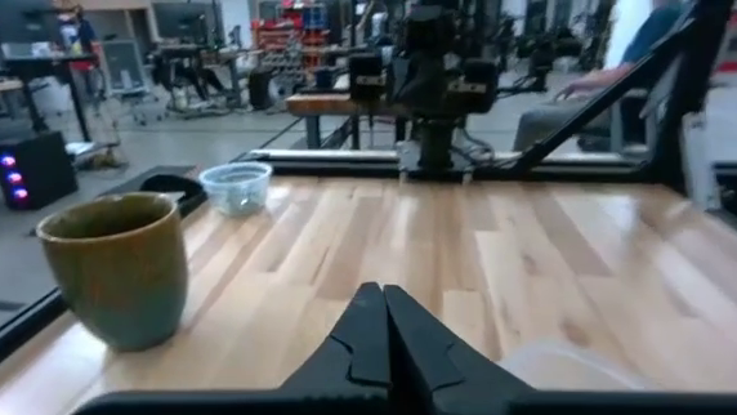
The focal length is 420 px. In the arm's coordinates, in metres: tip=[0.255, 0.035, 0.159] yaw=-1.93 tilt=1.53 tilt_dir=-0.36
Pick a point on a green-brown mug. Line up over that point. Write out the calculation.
Green-brown mug: pixel (111, 239)
Where the gripper would land: below the picture
Gap right in the picture ≈ -0.176 m
Gap up in the picture ≈ 0.169 m
Picture right, in the arm's axes = (cos(yaw), sin(yaw)) = (cos(-1.93), sin(-1.93)) = (-0.352, -0.936)
Picture up, in the arm's axes = (-sin(yaw), cos(yaw)) = (0.936, -0.352)
Move = gap right · picture right + gap up · picture up = -0.176 · (-0.352, -0.936) + 0.169 · (0.936, -0.352) = (0.220, 0.105) m
Target = tip + move = (0.255, 0.035) + (0.220, 0.105) = (0.475, 0.140) m
Distance to move = √(0.220² + 0.105²) = 0.244 m
Lined up already (within 0.02 m)? 0.244 ≥ 0.02, so no
